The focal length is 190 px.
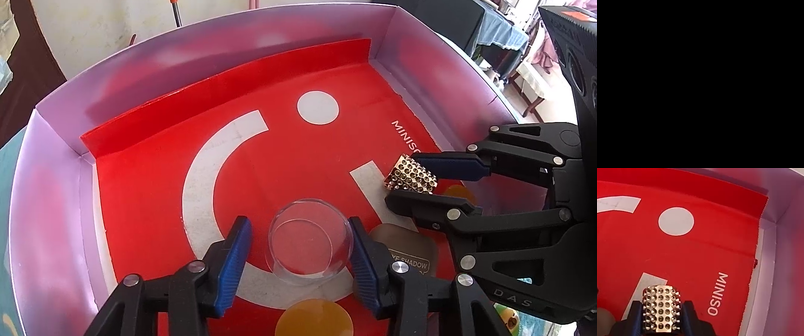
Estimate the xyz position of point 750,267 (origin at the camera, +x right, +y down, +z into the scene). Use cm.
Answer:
(4.3, 1.3, 15.1)

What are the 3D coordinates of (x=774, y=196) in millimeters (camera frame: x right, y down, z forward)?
(71, -51, 158)

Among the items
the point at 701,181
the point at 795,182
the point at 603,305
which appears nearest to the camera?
the point at 603,305

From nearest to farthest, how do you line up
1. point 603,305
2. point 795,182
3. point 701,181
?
point 603,305
point 795,182
point 701,181

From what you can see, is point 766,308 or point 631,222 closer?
point 766,308

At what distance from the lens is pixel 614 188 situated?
6.91 inches

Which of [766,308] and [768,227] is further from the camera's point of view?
[768,227]

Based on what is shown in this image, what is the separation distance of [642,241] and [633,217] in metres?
0.029

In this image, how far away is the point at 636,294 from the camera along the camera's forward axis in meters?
0.129

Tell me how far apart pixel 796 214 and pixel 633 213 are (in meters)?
0.149

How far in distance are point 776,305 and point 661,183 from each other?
15.1 centimetres

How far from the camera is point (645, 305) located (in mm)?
107

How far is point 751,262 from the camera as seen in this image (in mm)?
154

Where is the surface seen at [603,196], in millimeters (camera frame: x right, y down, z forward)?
(-100, -60, 169)

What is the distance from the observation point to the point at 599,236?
147 millimetres

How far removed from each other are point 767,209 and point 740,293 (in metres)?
0.088

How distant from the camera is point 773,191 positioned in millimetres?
155

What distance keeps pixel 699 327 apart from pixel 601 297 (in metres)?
0.081

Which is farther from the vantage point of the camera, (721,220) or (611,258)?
(721,220)

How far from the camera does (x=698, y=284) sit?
139 mm

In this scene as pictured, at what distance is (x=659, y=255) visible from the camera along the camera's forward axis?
14.7 cm

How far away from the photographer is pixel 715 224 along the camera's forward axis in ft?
0.548
